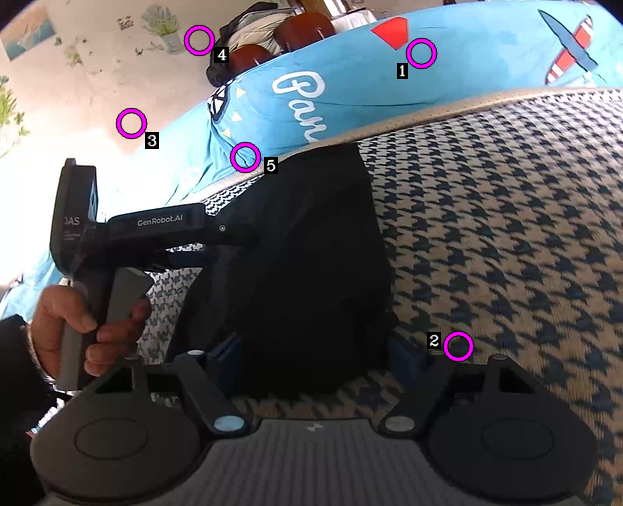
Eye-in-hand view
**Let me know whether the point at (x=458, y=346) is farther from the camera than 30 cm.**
no

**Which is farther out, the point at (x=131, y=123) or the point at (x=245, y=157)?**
point at (x=131, y=123)

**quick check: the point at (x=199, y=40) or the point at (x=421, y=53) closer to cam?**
point at (x=421, y=53)

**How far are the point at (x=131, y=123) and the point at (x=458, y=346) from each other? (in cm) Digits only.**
163.9

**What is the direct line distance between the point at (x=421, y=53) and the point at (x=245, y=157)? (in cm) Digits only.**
35.3

